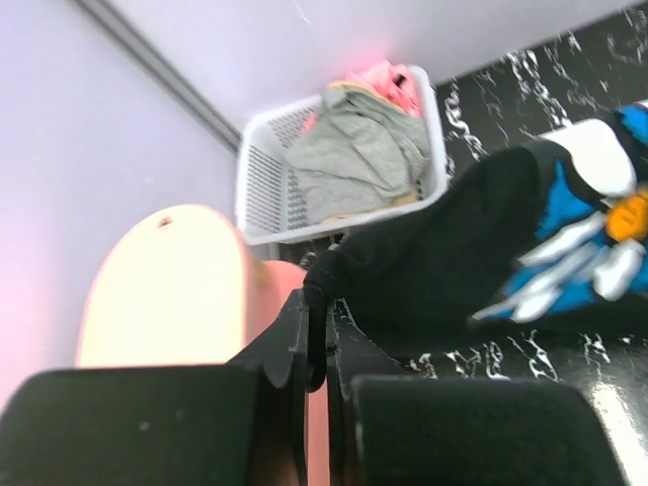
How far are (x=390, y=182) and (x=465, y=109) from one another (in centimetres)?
21.3

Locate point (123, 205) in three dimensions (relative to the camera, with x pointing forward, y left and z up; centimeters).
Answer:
(49.1, 25.3, 5.2)

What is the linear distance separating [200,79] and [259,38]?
0.408ft

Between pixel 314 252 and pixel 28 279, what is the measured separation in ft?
1.431

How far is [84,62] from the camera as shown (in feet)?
1.612

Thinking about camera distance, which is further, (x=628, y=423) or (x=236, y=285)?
(x=236, y=285)

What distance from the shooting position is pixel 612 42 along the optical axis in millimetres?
627

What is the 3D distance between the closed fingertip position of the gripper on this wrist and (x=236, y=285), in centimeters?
17.7

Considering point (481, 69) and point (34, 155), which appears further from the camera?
point (481, 69)

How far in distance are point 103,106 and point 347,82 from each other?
36.2 cm

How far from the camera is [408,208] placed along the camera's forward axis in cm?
55.9

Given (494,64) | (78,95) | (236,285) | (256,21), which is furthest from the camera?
(494,64)

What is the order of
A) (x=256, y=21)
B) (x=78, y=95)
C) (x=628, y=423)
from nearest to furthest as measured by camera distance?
1. (x=628, y=423)
2. (x=78, y=95)
3. (x=256, y=21)

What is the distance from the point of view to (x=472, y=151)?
660 millimetres

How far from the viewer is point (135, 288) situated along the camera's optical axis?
1.174 feet

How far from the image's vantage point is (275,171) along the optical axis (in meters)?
0.779

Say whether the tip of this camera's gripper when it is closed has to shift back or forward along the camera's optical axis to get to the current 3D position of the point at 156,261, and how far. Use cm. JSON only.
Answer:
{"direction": "forward", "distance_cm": 20.9}

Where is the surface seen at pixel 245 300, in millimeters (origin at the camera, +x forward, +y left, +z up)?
(307, 62, -42)

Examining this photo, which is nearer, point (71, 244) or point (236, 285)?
point (236, 285)

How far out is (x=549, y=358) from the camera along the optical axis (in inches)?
20.21

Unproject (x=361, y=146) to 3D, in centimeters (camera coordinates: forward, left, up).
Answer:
(64.9, -6.0, 16.5)

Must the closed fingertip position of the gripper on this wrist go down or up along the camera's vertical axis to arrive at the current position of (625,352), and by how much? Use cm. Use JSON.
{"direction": "down", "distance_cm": 11.2}

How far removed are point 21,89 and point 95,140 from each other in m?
0.086

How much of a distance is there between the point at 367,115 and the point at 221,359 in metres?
0.488

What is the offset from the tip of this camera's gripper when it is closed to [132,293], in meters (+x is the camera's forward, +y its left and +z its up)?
(0.208, 0.174, -0.023)

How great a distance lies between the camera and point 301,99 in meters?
0.720

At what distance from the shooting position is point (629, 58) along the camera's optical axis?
607mm
